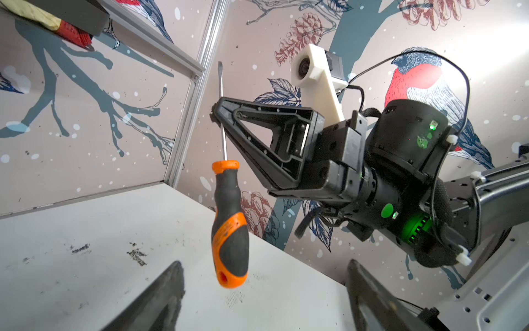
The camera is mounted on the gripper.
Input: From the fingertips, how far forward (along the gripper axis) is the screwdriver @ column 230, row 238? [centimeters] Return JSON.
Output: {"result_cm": 2.5}
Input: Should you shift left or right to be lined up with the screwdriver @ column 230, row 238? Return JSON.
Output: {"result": "left"}
